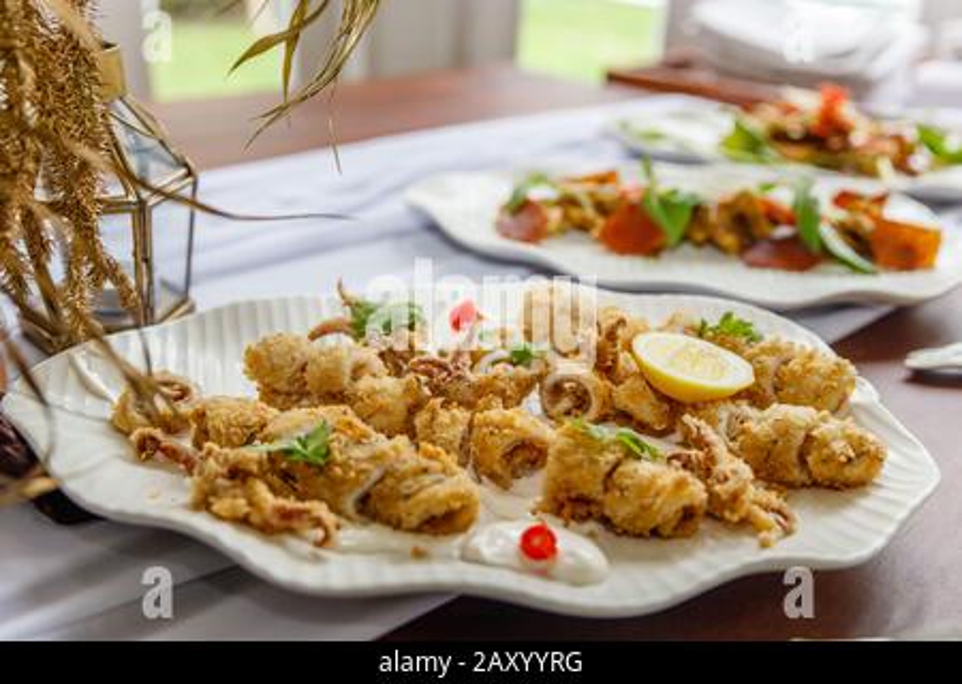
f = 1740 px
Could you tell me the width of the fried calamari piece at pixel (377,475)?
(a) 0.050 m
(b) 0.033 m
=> (b) 0.033 m
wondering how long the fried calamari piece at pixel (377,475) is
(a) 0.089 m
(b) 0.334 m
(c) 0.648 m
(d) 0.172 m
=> (a) 0.089 m
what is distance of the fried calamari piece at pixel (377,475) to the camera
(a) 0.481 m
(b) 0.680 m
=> (b) 0.680 m
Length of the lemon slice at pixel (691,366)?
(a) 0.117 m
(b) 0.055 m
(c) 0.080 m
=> (b) 0.055 m
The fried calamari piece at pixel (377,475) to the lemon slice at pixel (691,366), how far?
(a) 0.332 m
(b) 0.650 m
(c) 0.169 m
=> (c) 0.169 m
